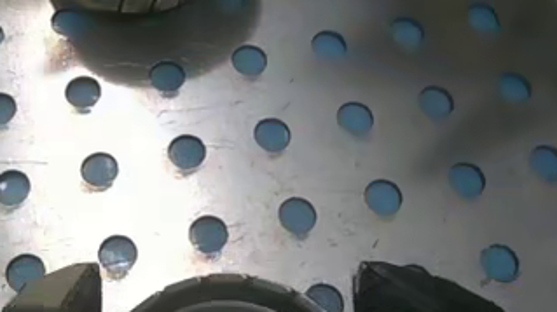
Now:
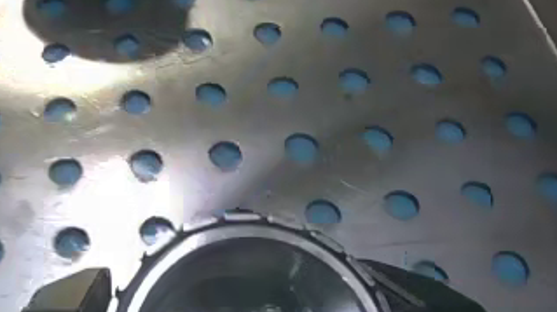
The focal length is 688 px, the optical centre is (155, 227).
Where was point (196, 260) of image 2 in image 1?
moved
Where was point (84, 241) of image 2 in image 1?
out of view
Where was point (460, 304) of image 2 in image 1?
on the gripper
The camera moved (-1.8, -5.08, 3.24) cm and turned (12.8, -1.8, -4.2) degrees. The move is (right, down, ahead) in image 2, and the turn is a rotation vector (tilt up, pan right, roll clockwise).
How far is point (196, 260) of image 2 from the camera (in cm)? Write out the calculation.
In image 1: it moved, so can't triangulate
Depth ≈ 9.5 cm
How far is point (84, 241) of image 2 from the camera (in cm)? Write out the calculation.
In image 1: out of view, so can't triangulate
Depth ≈ 12.2 cm
